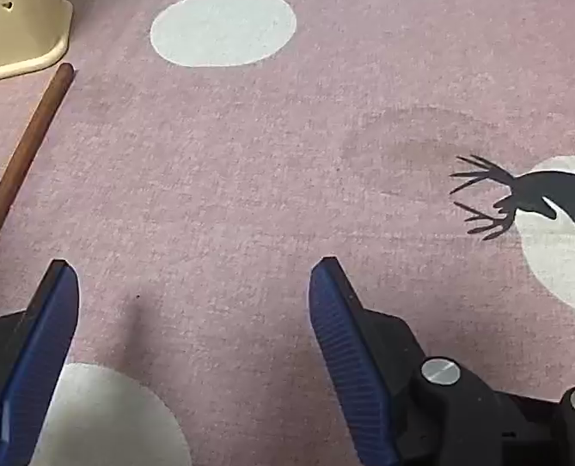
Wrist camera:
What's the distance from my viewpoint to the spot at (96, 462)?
I'd say 13.0 centimeters.

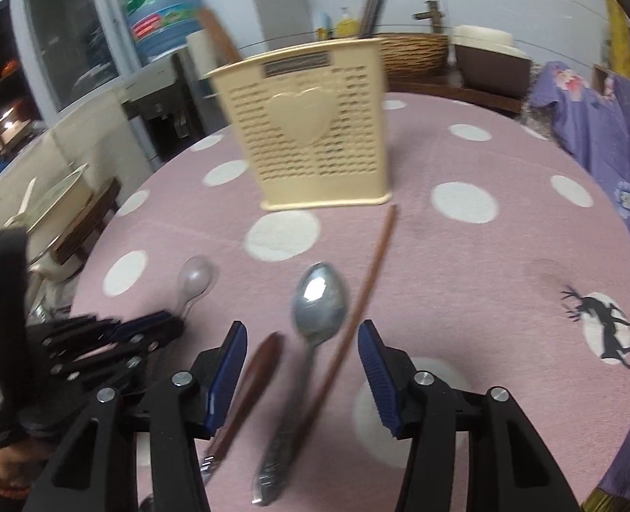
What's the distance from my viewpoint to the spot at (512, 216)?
I'd say 21.5 centimeters.

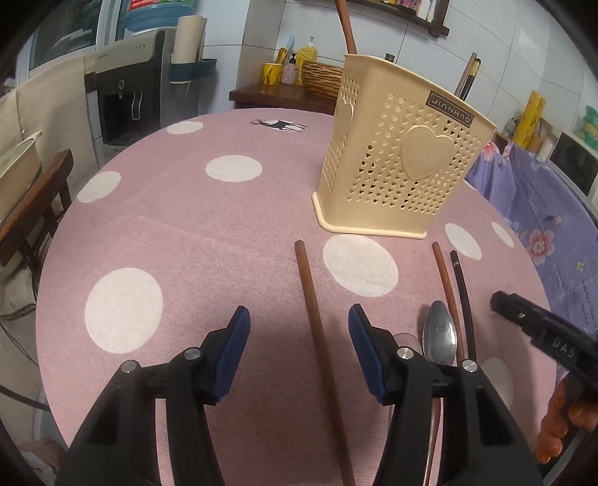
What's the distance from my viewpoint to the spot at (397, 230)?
I'd say 22.5 centimeters.

